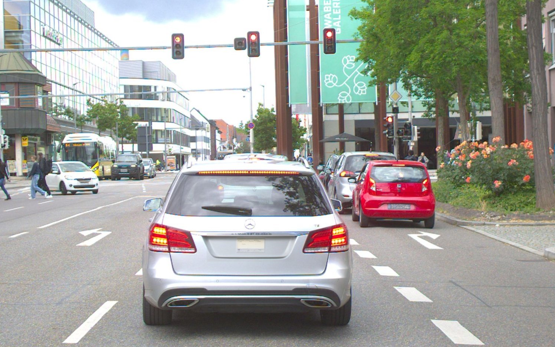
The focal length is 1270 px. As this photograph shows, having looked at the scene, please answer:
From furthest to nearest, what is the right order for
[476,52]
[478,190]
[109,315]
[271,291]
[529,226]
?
[476,52], [478,190], [529,226], [109,315], [271,291]

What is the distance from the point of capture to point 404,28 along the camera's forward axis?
40.3 meters

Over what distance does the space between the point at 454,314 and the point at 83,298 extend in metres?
3.90

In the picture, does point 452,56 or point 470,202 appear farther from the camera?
point 452,56

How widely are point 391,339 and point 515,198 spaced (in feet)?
69.1

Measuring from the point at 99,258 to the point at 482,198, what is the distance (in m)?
16.9

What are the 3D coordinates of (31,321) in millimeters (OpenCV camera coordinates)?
(-2237, 1332, 11539)

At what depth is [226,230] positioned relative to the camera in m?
10.2

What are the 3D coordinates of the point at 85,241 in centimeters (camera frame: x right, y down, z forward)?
(-333, 118, 2208)

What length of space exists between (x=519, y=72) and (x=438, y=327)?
1221 inches

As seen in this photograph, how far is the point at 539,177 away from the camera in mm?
30538

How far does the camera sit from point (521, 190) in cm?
3135

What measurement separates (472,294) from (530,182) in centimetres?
1733

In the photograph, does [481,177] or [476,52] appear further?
[476,52]

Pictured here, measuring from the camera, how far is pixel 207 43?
51523 millimetres

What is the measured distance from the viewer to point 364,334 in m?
10.9

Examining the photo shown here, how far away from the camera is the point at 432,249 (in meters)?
21.2

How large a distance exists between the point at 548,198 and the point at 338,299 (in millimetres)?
20039

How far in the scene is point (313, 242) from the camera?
10.2m

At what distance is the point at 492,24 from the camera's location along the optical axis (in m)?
40.6

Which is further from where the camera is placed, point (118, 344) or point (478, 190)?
point (478, 190)

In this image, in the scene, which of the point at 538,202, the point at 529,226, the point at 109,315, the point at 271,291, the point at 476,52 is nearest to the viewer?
the point at 271,291

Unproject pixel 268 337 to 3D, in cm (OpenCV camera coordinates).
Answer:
(-8, 135, 1059)
